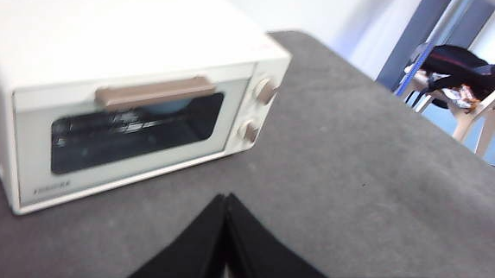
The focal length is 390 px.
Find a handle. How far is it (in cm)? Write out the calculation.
Location: (127, 97)
Endpoints: (96, 100), (214, 86)
Apparent span = sqrt((214 - 96)**2 + (100 - 86)**2) = 119 px
Physical span ~ 13.2 cm
Distance = focal length * physical span / apparent span = 390 * 13.2 / 119 = 43.3 cm
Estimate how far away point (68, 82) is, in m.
0.365
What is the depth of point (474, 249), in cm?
64.4
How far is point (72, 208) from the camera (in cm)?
49.6
